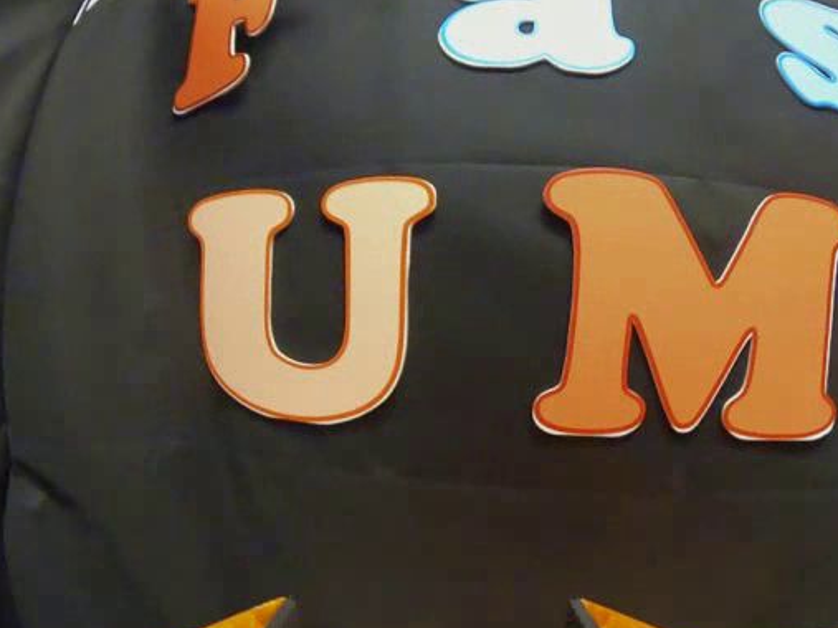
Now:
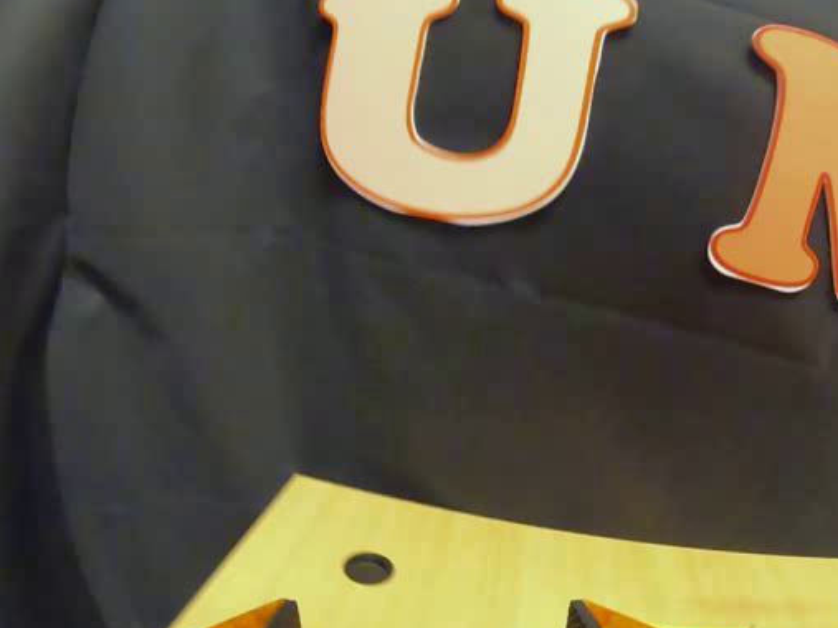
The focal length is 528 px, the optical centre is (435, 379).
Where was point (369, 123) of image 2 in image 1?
[238, 339]
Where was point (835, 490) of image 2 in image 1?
[738, 595]
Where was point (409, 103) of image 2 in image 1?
[266, 317]
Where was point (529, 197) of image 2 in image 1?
[371, 396]
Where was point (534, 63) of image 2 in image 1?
[356, 268]
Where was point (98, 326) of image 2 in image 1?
[44, 519]
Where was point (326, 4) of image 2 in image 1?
[193, 220]
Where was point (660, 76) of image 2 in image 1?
[467, 254]
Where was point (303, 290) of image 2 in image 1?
[207, 485]
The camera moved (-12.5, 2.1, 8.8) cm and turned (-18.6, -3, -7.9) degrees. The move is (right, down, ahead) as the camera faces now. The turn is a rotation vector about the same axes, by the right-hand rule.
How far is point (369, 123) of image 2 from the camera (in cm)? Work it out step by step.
Same point in image 1: (238, 339)
Lens distortion: too large to triangulate
Estimated depth ~ 50.9 cm
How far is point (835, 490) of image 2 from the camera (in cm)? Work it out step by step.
Same point in image 1: (738, 595)
Lens distortion: too large to triangulate
Estimated depth ~ 52.3 cm
